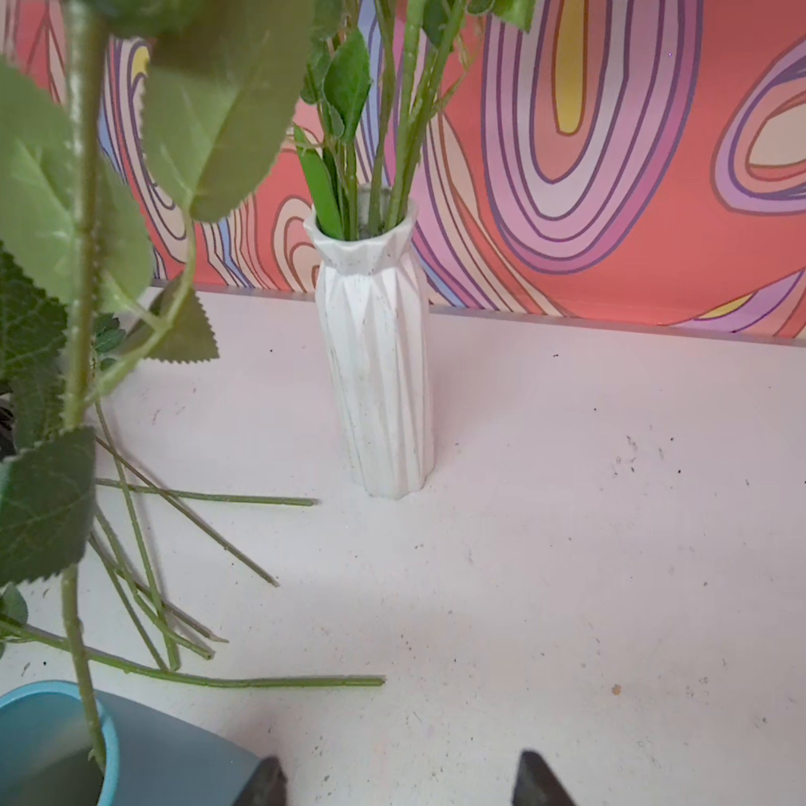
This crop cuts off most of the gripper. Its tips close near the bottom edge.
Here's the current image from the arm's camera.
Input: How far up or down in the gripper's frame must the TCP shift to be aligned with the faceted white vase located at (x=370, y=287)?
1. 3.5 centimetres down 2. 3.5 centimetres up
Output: 2. 3.5 centimetres up
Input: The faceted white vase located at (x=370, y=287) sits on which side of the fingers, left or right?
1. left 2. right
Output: 1. left
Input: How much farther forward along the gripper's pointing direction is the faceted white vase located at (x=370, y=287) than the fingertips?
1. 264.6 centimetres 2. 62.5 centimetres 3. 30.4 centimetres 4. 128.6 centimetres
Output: 3. 30.4 centimetres
